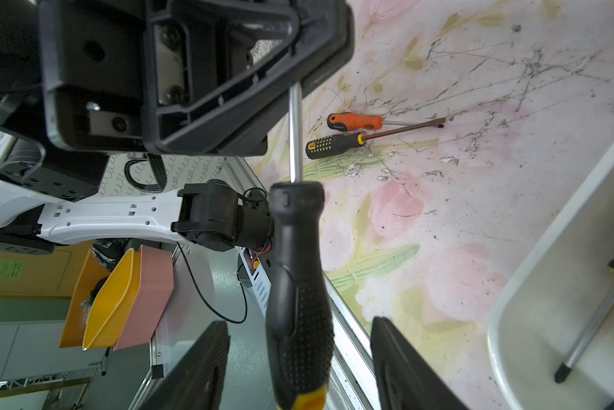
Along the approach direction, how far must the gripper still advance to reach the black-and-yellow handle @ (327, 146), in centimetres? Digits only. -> 28
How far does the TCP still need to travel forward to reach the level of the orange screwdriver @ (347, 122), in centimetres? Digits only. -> 28
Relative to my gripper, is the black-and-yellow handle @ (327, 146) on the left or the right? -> right
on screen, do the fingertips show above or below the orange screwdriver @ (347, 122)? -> below
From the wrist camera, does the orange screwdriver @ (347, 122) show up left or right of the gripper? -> right
